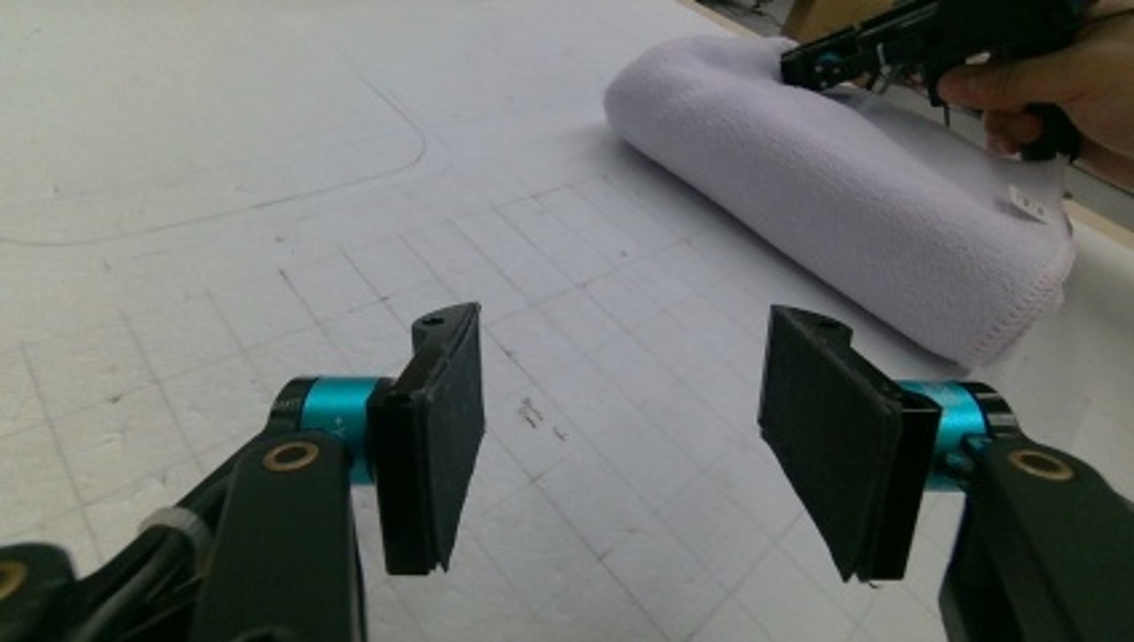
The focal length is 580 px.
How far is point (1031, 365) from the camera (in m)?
0.229
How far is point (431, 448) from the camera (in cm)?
7.1
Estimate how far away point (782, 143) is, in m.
0.220
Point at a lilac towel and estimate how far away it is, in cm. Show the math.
Position in the image: (883, 201)
Edge pixels: (613, 85), (1059, 286)
Size in pixels = sqrt((1059 - 613)^2 + (286 - 85)^2) = 489 px
Real size ≈ 17.8 cm
Distance from the camera = focal length * real size / size in pixels = 580 * 17.8 / 489 = 21.1 cm
